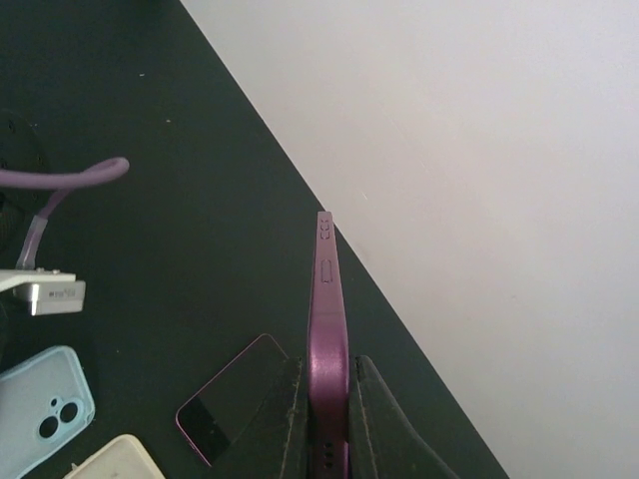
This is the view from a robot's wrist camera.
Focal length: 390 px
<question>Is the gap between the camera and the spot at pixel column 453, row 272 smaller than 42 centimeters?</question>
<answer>No.</answer>
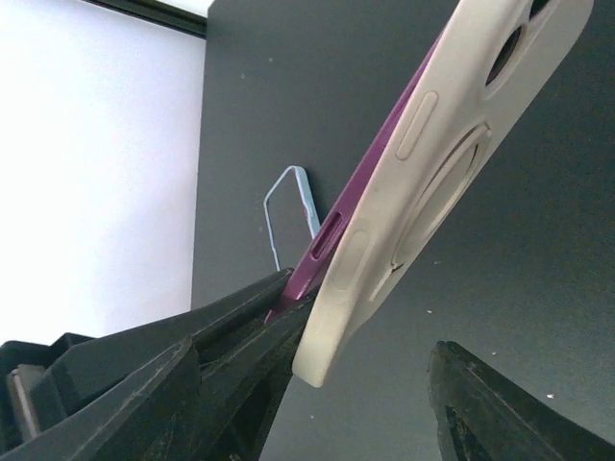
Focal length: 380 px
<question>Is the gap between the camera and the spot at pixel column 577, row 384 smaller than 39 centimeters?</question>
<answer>Yes.</answer>
